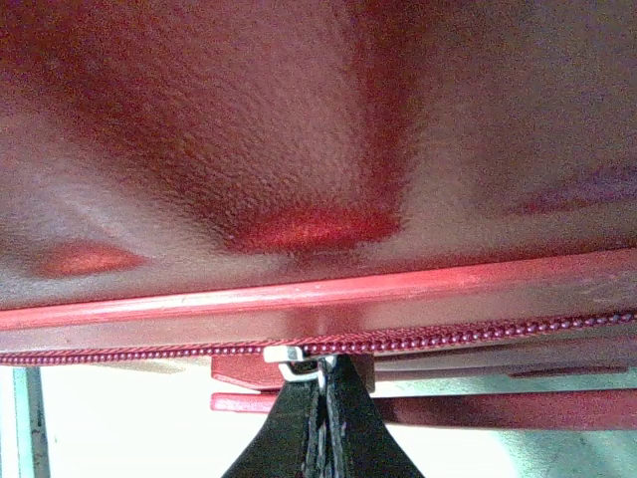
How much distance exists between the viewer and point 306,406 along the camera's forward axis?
0.066 metres

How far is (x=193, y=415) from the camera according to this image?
20.3 cm

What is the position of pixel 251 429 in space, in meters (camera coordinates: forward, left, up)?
(0.192, 0.033, -0.096)

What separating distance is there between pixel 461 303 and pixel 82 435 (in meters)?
0.241

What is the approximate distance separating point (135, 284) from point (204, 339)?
2.0cm

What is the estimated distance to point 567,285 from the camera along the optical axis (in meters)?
0.056

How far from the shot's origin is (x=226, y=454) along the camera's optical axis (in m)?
0.191

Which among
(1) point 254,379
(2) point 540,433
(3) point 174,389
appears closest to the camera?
(1) point 254,379

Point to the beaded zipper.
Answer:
(468, 328)

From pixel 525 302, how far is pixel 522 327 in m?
0.013

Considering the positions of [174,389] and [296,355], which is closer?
[296,355]

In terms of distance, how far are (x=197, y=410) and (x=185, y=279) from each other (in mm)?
171

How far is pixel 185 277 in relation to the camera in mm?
60

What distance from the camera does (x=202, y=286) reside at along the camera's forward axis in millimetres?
63

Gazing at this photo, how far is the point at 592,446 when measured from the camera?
6.05 inches

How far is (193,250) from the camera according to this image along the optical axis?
0.173 feet

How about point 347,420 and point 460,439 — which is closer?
point 347,420

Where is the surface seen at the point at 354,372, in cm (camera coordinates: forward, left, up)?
(7.8, -0.7, -2.7)
